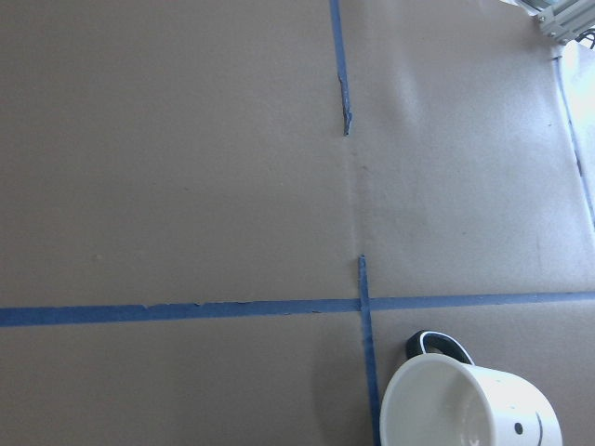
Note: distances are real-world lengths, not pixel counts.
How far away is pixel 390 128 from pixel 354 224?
0.12 meters

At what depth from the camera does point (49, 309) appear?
23.4 centimetres

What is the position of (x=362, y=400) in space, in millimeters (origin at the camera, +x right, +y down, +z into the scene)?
(49, 133, 326)

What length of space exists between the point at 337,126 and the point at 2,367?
0.29 meters

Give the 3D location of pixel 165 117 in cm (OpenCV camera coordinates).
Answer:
(-9.1, -7.4, 29.7)

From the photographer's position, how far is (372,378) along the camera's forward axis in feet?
1.10

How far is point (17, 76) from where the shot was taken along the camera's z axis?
0.833 ft

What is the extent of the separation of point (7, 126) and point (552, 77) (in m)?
0.69

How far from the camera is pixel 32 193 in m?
0.24

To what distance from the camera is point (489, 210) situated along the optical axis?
0.47 m

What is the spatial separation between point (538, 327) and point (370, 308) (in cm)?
24.0

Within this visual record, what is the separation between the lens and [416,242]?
1.312 ft

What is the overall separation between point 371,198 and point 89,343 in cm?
24.7

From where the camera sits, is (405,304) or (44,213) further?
(405,304)

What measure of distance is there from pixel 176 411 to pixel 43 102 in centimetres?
20.1

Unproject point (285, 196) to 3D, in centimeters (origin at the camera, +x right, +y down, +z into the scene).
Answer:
(-0.9, -2.2, 33.4)

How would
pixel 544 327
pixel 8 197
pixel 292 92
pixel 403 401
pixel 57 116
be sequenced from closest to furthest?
pixel 8 197, pixel 57 116, pixel 403 401, pixel 292 92, pixel 544 327

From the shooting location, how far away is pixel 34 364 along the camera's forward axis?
224 millimetres

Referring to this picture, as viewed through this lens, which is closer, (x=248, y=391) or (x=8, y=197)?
(x=8, y=197)

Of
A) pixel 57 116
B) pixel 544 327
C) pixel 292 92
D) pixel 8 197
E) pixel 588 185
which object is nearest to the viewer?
pixel 8 197

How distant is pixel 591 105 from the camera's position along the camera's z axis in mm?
692

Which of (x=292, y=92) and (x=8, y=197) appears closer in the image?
(x=8, y=197)

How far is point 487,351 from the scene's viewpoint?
0.41 metres
